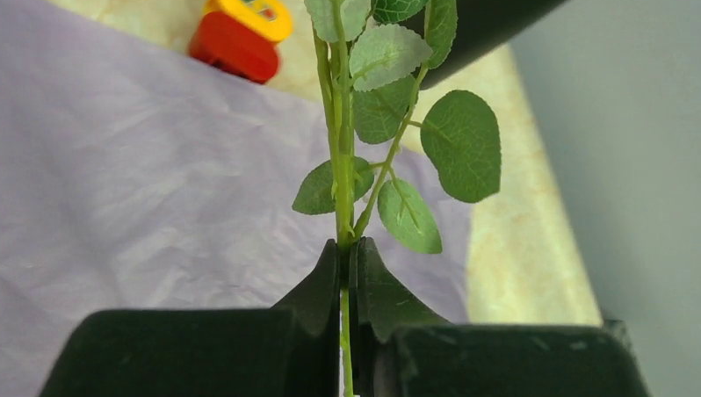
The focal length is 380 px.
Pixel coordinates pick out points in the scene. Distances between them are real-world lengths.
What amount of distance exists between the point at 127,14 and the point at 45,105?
0.286ft

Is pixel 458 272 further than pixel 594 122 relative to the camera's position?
No

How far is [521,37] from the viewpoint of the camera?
654mm

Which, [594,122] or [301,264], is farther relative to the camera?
[594,122]

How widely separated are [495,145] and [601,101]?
63.1cm

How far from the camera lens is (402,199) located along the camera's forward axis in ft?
0.433

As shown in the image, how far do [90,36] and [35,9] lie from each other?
2.9 cm

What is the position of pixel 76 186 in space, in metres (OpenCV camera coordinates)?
(-0.164, -0.007, 0.226)

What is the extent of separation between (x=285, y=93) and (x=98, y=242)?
0.166 meters

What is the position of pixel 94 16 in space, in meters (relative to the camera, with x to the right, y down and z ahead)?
(-0.170, -0.121, 0.250)

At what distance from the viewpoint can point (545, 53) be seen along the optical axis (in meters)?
0.637

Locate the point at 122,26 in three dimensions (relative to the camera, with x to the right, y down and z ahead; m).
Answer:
(-0.157, -0.118, 0.259)

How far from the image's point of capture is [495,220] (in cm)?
50.1

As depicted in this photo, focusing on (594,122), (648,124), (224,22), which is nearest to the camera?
(224,22)

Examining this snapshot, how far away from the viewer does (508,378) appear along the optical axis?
0.030 m

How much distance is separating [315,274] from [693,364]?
84.1cm

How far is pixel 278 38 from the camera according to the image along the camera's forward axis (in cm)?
29.9

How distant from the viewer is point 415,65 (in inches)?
4.41

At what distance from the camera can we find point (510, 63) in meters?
0.603

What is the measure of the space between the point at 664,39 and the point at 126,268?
70.3cm

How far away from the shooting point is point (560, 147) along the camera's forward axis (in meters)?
0.668

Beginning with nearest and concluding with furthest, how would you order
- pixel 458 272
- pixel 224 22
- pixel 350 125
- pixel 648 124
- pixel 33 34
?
1. pixel 350 125
2. pixel 33 34
3. pixel 224 22
4. pixel 458 272
5. pixel 648 124
